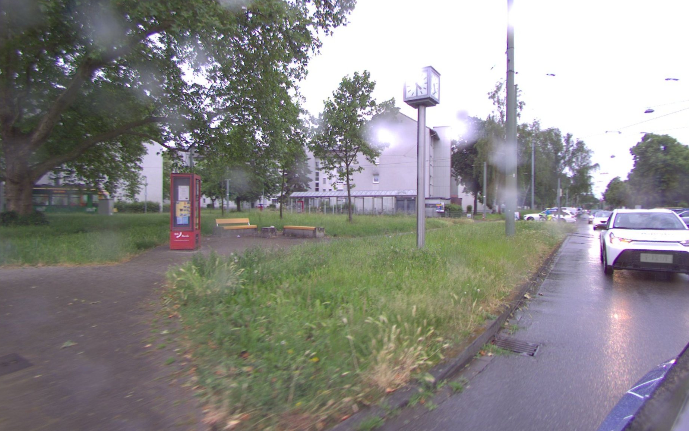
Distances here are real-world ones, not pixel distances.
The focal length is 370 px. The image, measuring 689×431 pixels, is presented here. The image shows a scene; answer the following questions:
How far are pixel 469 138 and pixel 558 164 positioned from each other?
975 inches

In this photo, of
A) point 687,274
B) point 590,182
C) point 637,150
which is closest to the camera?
point 687,274

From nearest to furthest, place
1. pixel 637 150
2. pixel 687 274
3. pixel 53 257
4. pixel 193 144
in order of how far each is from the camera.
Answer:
pixel 687 274 → pixel 53 257 → pixel 193 144 → pixel 637 150

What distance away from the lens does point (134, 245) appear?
10836mm

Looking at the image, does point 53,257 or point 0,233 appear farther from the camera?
point 0,233

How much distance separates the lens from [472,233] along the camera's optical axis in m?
13.0

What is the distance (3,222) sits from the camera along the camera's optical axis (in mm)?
13843

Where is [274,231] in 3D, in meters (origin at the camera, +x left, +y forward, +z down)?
(3.04, 15.98, 0.65)

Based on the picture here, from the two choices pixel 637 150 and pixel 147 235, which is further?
pixel 637 150

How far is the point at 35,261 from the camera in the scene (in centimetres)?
829

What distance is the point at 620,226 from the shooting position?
8.77m

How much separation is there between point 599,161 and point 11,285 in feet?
298

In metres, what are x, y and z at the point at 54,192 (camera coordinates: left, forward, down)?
(29.98, 38.03, -2.26)

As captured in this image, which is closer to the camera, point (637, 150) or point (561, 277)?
point (561, 277)

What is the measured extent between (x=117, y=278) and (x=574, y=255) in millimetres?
12550

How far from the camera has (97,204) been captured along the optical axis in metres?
34.5

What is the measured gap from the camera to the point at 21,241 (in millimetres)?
9865

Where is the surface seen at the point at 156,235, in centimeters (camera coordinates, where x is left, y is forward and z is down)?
(644, 1264, 66)

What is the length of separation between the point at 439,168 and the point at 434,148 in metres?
2.96

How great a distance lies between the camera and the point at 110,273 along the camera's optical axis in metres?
7.35

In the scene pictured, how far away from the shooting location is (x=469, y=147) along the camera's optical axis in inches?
1928

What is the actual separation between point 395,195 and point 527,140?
76.7 feet

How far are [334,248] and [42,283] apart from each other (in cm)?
557
